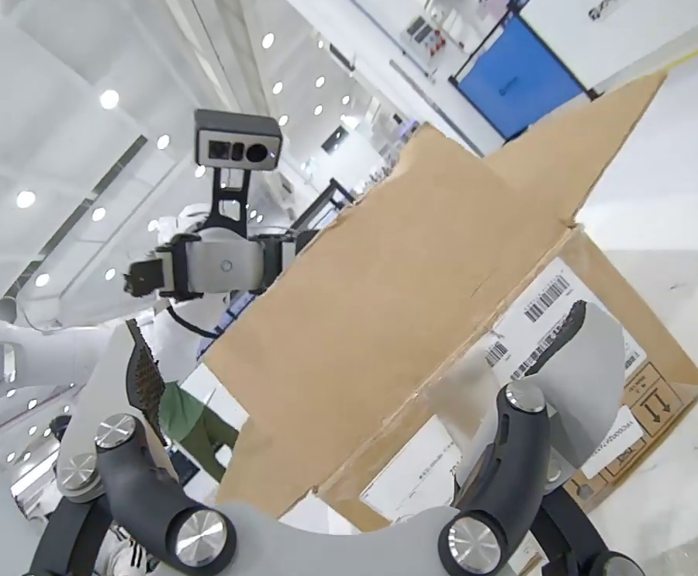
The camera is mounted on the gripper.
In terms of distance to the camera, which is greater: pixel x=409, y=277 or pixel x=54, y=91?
Pixel x=54, y=91 is farther.
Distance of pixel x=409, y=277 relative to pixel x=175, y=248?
Just about 16.4 cm.
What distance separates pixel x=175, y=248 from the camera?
About 26.4 cm from the camera.
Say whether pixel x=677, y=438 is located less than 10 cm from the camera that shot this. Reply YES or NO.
NO
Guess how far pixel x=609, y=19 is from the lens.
It's 260.6 cm away.
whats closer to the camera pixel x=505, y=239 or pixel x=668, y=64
Pixel x=505, y=239.
